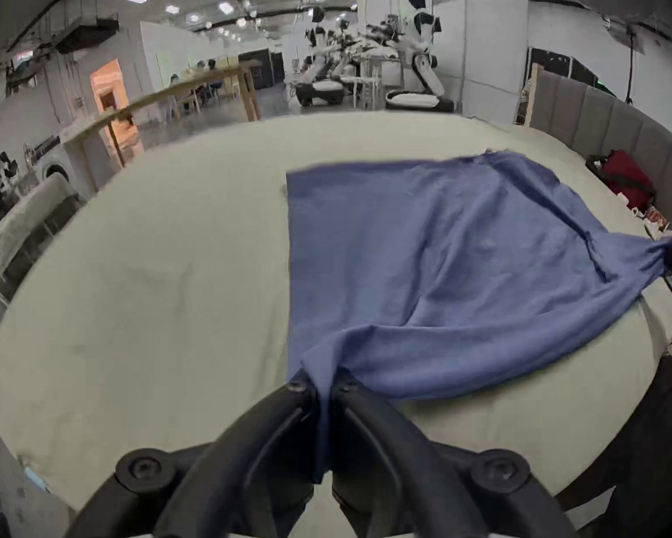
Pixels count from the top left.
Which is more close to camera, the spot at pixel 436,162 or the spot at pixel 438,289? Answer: The spot at pixel 438,289
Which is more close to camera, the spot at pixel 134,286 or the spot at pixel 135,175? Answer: The spot at pixel 134,286
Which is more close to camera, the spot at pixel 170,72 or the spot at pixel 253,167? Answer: The spot at pixel 253,167
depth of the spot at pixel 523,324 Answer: Around 185 mm
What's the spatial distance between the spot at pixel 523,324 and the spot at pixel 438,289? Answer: Around 93 mm
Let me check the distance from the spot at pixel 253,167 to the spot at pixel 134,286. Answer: Around 364 mm
